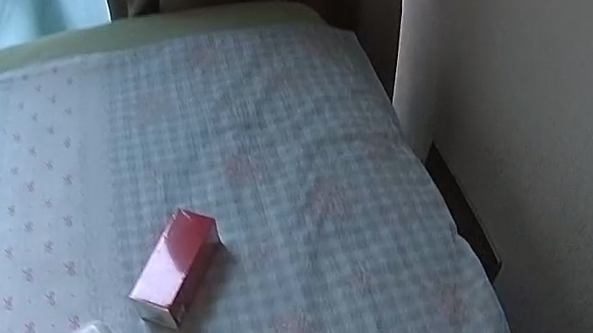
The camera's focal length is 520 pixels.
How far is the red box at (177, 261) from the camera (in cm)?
49.3
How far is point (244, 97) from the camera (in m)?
0.648
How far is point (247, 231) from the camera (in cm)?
52.8
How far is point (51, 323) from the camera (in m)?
0.474
